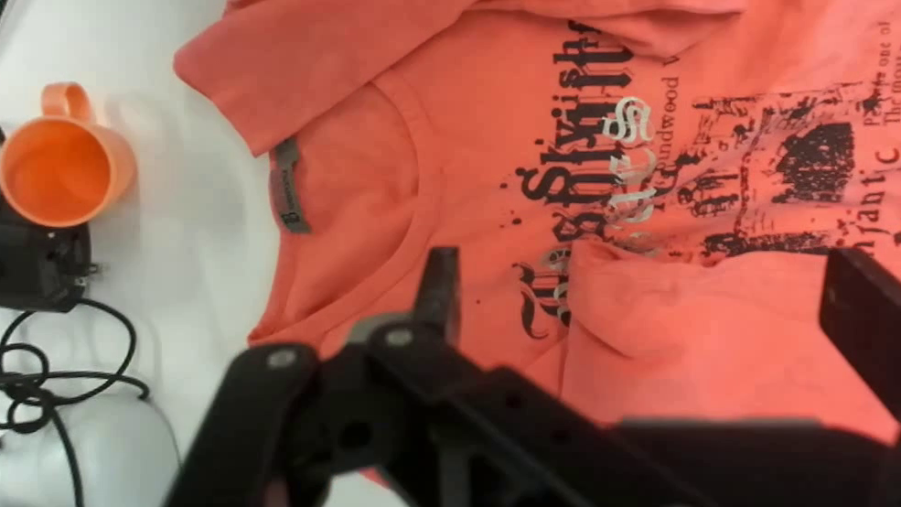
check: width of the orange cup @ <63, 167> < 50 mm? (yes/no) no
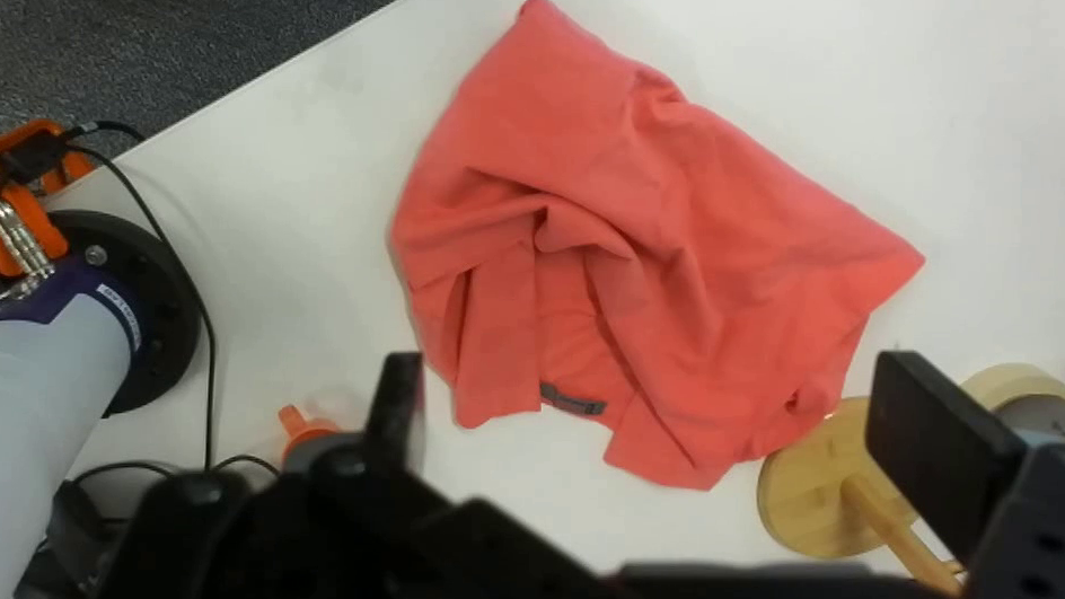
check: width of the shirt @ <718, 204> < 600 mm? (yes/no) yes
